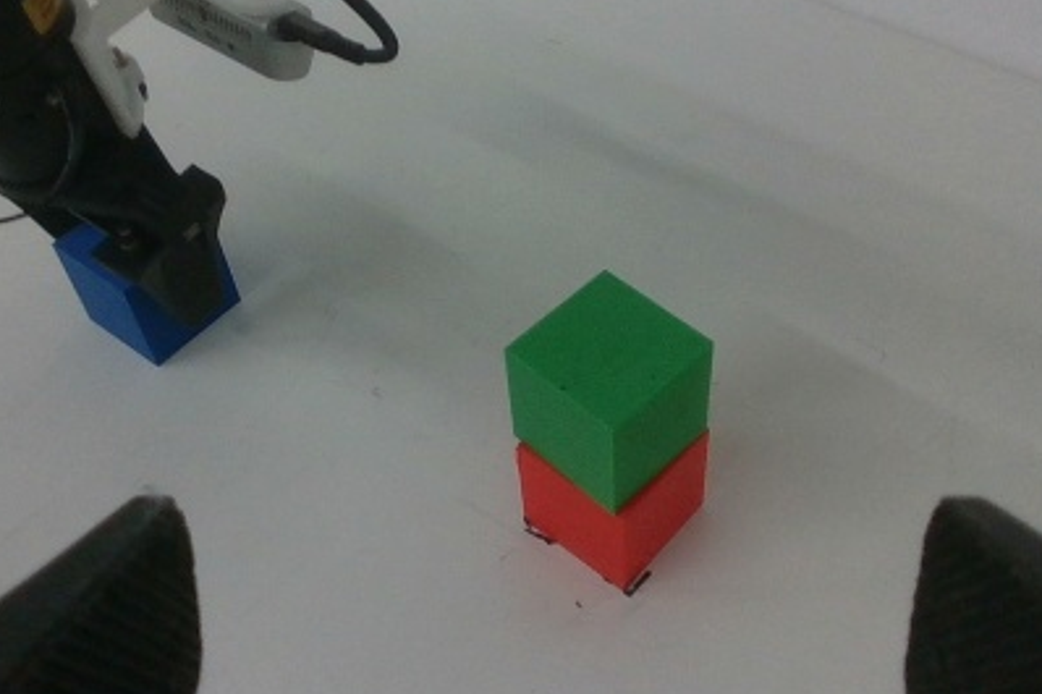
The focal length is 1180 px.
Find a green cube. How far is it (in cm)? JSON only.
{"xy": [608, 365], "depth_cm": 38.5}
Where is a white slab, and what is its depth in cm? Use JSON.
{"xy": [998, 286], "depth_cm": 53.0}
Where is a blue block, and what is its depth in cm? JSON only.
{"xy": [126, 312], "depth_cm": 51.3}
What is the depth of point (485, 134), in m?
0.62
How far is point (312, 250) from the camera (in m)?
0.58
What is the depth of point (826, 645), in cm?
42.5
